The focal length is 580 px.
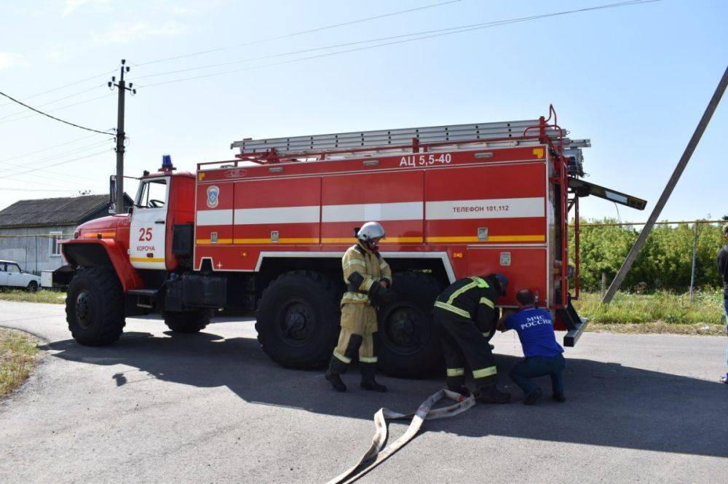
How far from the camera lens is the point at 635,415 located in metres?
5.12

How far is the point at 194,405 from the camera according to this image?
5664mm

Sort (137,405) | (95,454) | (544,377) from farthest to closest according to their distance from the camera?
1. (544,377)
2. (137,405)
3. (95,454)

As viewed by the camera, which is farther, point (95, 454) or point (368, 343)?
point (368, 343)

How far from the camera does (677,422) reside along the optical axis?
4.90 m

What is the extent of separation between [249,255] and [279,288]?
740 mm

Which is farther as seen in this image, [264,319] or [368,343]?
[264,319]

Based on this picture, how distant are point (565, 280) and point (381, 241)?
2.23 metres

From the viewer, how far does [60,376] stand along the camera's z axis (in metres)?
6.94

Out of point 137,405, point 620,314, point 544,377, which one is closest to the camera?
point 137,405

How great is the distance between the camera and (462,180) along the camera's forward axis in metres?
6.66

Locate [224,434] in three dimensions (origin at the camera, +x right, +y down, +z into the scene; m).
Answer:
(-1.15, 1.58, 4.78)

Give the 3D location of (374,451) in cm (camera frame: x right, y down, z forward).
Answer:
(8, 153, 424)

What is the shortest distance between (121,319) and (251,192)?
10.5 ft

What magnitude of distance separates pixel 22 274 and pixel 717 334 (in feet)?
84.1

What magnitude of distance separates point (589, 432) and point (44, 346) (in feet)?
26.8

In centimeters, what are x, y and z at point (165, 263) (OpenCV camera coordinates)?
(-298, 33, 873)

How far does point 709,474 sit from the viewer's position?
3.80 m

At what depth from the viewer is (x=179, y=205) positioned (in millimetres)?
8883

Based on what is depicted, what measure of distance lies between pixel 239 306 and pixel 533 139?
14.9 ft

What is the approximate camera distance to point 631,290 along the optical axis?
16375 millimetres

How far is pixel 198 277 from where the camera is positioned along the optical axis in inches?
321
